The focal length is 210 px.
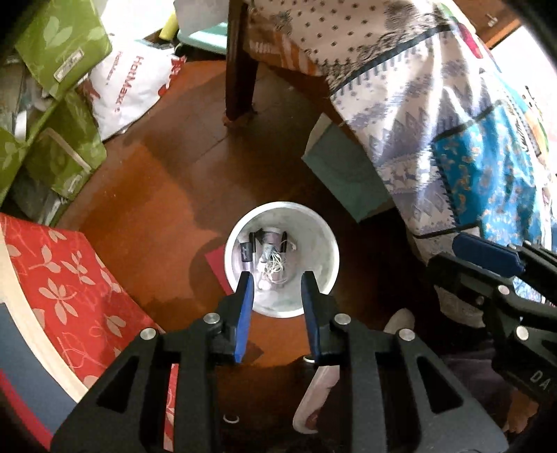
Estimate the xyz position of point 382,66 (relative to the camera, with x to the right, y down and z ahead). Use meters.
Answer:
(0.094, -0.143, 0.136)

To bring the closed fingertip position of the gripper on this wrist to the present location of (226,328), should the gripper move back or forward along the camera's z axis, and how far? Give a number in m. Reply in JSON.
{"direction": "back", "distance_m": 0.056}

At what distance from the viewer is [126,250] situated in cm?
44.6

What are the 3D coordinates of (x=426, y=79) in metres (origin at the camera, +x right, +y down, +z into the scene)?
(0.147, -0.143, 0.135)

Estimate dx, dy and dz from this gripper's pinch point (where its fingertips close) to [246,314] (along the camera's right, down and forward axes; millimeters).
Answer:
(-14, 4, -43)

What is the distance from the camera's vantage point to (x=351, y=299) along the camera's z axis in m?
0.539

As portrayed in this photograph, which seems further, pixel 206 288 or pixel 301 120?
pixel 301 120

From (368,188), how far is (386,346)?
0.453 metres

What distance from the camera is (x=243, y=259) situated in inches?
18.31

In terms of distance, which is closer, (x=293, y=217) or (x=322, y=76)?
(x=322, y=76)

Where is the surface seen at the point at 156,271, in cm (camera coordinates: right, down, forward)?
(-30.0, 11.6, 45.7)

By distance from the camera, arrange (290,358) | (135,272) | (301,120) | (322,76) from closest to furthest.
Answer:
(322,76) → (135,272) → (290,358) → (301,120)

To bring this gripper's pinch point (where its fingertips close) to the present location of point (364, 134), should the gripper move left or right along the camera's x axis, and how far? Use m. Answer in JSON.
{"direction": "right", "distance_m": 0.091}

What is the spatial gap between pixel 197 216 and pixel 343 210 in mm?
385

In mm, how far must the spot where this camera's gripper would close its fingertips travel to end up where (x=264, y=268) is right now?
358

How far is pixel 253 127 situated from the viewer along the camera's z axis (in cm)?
55.9

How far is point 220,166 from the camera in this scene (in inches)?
20.71

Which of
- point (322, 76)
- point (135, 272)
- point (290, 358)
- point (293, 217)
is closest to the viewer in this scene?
point (322, 76)

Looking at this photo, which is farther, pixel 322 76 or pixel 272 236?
pixel 272 236

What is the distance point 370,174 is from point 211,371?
0.461 meters

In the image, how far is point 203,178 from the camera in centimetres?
51.3

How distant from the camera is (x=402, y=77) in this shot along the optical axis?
142mm

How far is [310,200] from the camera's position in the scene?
1.828 ft

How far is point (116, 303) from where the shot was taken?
1.133 feet

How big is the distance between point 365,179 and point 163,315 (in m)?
0.585

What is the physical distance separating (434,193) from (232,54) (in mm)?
414

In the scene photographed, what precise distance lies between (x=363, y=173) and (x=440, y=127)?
274mm
